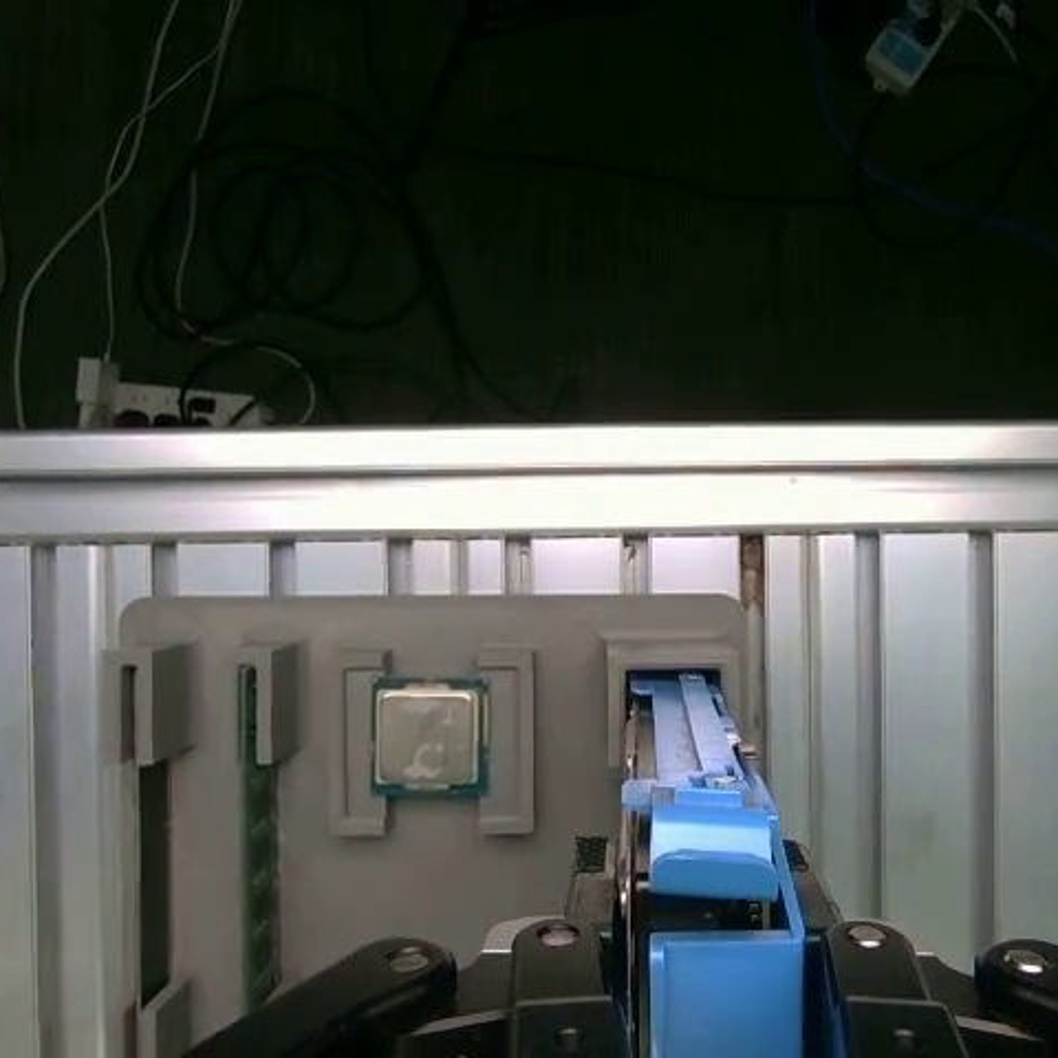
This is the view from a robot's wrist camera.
The breadth of the processor chip at (x=430, y=721) is about 3.6 cm.
The z-distance from the camera to the processor chip at (x=430, y=721) is 27.6 cm.
